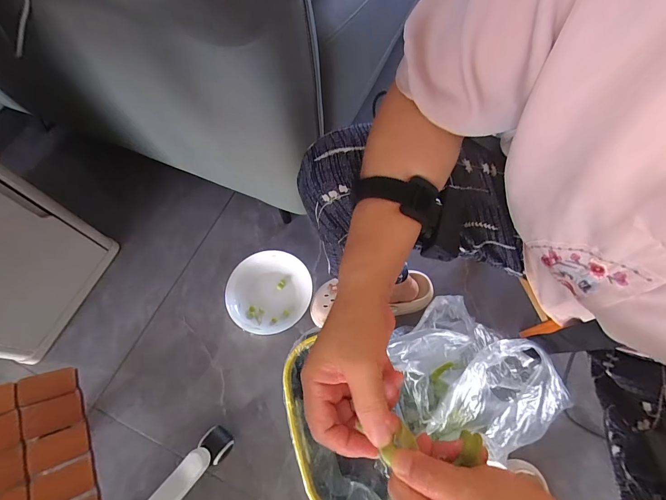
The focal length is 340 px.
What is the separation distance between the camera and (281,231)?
807 mm

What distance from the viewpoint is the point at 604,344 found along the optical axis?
342mm

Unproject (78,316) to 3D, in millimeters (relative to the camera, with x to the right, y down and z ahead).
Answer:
(-567, 148, 754)

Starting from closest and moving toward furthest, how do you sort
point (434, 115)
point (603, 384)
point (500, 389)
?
point (434, 115), point (603, 384), point (500, 389)

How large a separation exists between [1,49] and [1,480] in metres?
0.714

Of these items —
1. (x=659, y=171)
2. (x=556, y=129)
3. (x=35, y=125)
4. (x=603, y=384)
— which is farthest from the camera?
(x=35, y=125)

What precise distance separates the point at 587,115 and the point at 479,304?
1.793ft

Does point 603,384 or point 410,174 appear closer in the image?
point 410,174

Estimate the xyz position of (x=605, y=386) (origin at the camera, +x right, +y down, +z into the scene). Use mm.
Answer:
(297, 149, 369)

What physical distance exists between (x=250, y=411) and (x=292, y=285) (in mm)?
263

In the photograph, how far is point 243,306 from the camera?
2.363ft

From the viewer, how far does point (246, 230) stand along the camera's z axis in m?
0.844

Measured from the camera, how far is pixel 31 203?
1.969ft

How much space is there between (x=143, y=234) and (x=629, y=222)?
94.1cm

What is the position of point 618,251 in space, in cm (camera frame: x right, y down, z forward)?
(20.1, 0.1, 23.8)

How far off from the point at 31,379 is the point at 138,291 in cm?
51.4

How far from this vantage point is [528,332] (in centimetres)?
64.4

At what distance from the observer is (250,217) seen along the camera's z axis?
0.847 meters

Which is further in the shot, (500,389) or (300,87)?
(500,389)

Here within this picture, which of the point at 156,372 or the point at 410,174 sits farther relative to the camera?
the point at 156,372

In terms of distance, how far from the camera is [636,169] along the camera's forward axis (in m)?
0.210

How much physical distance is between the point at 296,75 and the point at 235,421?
608mm

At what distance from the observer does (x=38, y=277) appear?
36.17 inches
